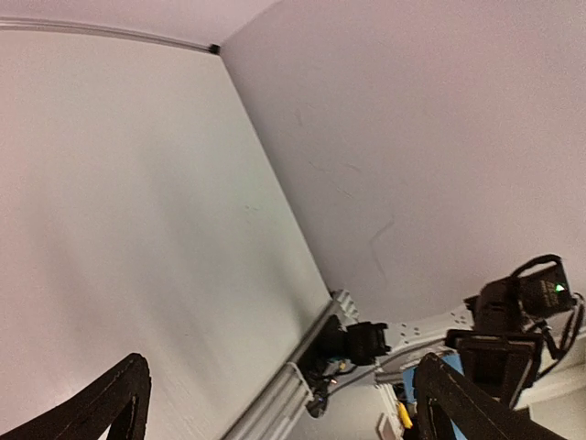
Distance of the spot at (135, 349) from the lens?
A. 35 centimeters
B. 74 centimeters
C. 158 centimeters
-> A. 35 centimeters
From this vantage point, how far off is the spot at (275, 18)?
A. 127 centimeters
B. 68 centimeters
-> B. 68 centimeters
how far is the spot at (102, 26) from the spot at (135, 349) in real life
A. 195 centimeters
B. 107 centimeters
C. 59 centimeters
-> C. 59 centimeters
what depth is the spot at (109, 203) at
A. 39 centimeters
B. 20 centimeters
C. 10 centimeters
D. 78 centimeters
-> A. 39 centimeters
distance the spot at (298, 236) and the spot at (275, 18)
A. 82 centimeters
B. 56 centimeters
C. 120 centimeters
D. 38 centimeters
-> B. 56 centimeters
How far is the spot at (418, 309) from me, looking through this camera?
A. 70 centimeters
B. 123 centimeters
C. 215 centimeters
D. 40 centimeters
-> A. 70 centimeters
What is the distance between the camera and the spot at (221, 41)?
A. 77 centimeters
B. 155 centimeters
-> A. 77 centimeters
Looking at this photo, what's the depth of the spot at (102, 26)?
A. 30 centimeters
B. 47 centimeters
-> B. 47 centimeters
